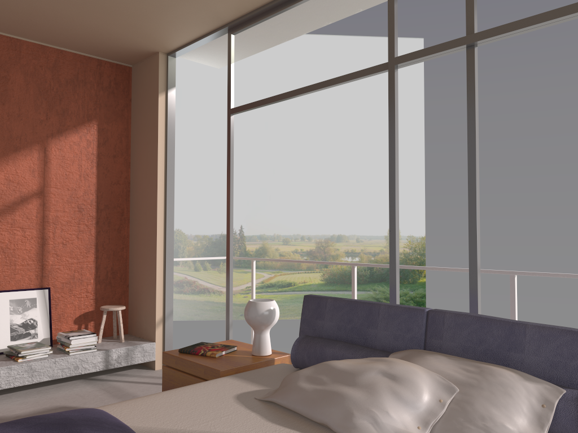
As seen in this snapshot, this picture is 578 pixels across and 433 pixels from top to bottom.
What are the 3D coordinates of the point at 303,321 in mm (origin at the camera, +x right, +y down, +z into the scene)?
(89, 625, 2989)

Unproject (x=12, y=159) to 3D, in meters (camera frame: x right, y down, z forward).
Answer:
(-2.53, -0.52, 4.58)

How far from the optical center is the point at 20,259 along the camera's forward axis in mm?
4607

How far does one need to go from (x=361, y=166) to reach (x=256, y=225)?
5370mm

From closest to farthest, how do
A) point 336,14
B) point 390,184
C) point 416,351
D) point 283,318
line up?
point 416,351 → point 390,184 → point 336,14 → point 283,318

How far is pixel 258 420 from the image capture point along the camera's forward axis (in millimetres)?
2021

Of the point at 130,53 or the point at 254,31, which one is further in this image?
the point at 130,53

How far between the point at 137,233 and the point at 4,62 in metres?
1.99

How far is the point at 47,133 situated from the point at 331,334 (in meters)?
3.55

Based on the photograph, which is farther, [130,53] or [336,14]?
[130,53]

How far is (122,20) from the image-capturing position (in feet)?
14.0

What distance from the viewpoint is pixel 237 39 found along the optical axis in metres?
4.69

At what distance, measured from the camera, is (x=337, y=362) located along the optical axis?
221 centimetres

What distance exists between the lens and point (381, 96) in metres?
22.6

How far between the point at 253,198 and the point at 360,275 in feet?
19.2

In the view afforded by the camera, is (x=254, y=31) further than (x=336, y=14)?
Yes

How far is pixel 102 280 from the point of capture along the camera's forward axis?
514cm

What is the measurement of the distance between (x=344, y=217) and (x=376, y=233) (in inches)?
62.5

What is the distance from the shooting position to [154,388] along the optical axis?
430cm

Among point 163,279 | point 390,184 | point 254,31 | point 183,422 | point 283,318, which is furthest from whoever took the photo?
point 283,318

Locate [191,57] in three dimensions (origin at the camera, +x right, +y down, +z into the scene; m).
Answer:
(-1.01, -1.65, 5.17)

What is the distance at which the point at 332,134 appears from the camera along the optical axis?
22338 millimetres

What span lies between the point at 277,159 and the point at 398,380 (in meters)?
20.4
